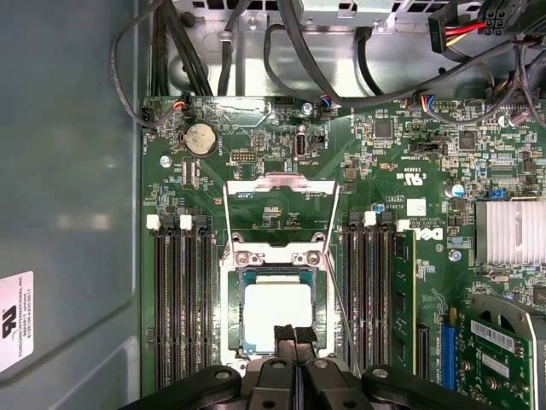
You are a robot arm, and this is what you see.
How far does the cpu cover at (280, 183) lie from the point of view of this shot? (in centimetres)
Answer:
22.0 cm.
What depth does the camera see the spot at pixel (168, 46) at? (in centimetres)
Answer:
24.2 cm.
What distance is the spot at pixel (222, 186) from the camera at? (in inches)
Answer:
8.9 in.
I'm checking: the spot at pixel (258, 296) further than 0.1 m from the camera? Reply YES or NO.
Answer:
YES.
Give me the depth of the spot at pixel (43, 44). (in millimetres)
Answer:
130 mm.
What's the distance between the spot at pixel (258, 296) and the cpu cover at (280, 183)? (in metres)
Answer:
0.074 m.
